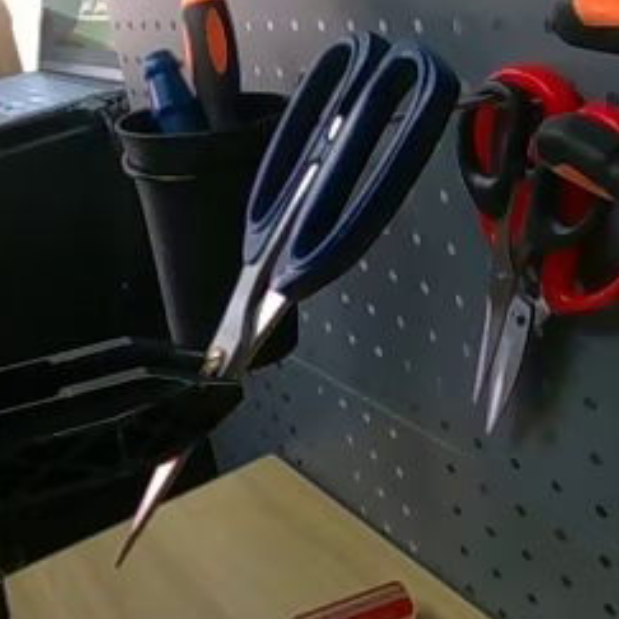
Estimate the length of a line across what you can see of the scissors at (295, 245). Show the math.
Actual size ~ 10.5 cm
Edge pixels: (224, 377), (407, 42)
Apparent size = sqrt((407 - 224)**2 + (377 - 42)**2) = 382 px
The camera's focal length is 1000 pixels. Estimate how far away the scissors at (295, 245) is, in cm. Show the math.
Depth = focal length * actual size / apparent size = 1000 * 10.5 / 382 = 27.5 cm
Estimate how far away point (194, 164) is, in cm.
41.6
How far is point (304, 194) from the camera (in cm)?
27.7
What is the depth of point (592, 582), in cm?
41.1
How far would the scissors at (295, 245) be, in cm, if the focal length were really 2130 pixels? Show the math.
Depth = focal length * actual size / apparent size = 2130 * 10.5 / 382 = 58.5 cm
